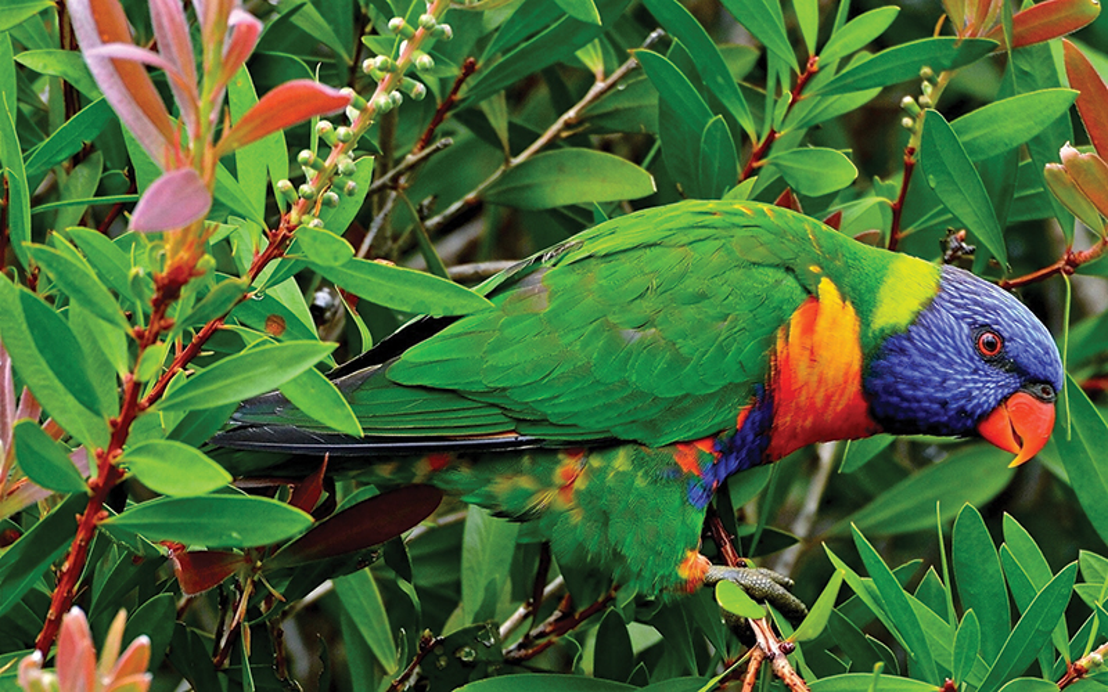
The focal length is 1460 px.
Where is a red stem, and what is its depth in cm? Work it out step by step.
Pixel: (126, 420)
Opposite edges: (35, 644), (284, 224)
Span in pixels = √((284 - 35)² + (644 - 224)²) = 488 px
Actual span ≈ 12.1 cm
Depth = focal length × actual span / span in pixels = 1460 × 12.1 / 488 = 36.2 cm
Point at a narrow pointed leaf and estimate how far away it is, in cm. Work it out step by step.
Pixel: (213, 521)
Opposite edges: (105, 521), (310, 521)
Span in pixels = 310 - 105 = 205 px
Actual span ≈ 5.2 cm
Depth = focal length × actual span / span in pixels = 1460 × 5.2 / 205 = 37.0 cm
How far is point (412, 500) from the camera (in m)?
0.473
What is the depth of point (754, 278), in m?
0.546
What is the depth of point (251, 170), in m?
0.422
